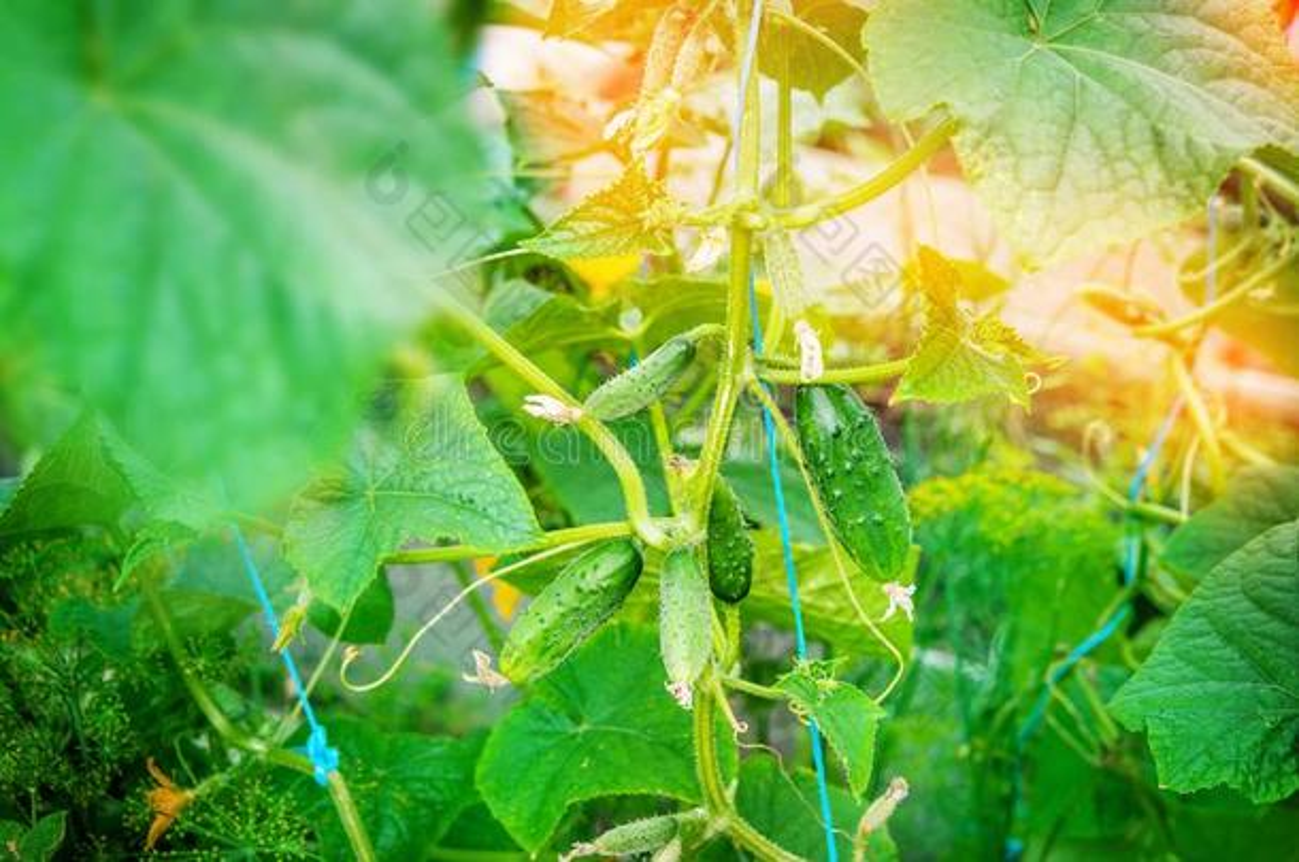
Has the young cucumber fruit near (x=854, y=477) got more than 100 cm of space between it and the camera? No.
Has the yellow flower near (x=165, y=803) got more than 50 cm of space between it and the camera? Yes.
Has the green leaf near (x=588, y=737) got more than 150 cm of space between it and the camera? No.
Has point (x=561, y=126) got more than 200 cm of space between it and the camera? No.
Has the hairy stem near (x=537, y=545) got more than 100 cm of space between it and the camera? No.
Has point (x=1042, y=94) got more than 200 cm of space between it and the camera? No.
